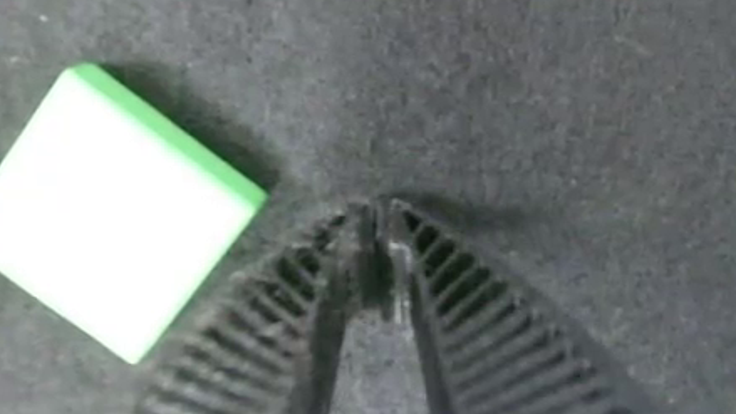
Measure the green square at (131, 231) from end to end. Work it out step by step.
Actual size ≈ 3.5 cm
Opposite edges: (15, 144), (199, 282)
Size in the image = √((199 − 15)² + (282 − 144)²) = 230 px
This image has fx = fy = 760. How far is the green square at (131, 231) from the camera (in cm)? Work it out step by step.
Depth = focal length × actual size / size in the image = 760 × 3.5 / 230 = 11.6 cm
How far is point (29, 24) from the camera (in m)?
0.122
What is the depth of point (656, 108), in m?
0.118
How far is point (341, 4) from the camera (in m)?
0.117
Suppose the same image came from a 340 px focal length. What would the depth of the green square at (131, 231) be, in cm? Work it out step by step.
Depth = focal length × actual size / size in the image = 340 × 3.5 / 230 = 5.2 cm
